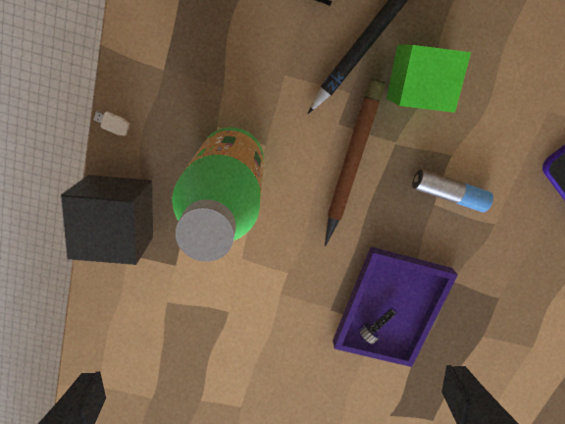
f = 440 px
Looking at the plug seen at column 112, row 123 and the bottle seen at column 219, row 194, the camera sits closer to the bottle.
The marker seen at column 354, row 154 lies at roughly 0.358 m from the camera.
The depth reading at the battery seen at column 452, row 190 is 0.365 m.
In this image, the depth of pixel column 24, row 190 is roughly 1.040 m.
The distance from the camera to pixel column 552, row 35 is 0.340 m.
